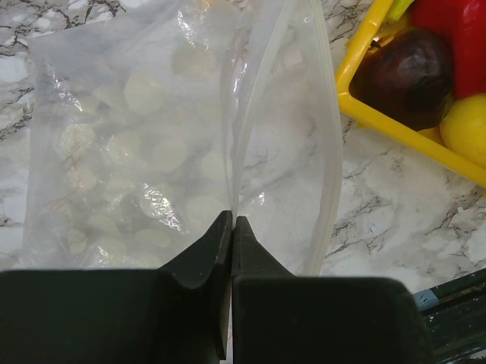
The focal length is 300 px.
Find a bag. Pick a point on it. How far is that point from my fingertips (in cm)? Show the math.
Where the fingertips would meet: pixel (232, 223), depth ≈ 14.9 cm
Bag: pixel (183, 110), depth ≈ 27.9 cm
Forward = object depth - fingertip depth = 27.9 - 14.9 = 13.0 cm
Right of the fingertips ≈ -5.1 cm
Down from the fingertips ≈ -8.9 cm
Straight-line distance = √(forward² + right² + down²) = √(13.0² + (-5.1)² + (-8.9)²) = 16.6 cm
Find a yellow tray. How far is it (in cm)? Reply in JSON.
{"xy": [427, 142], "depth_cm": 23.1}
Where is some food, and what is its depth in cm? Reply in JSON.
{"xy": [404, 80], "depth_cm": 21.6}
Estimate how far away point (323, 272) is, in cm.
30.9
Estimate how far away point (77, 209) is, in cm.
28.8
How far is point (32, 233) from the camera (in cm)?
28.9
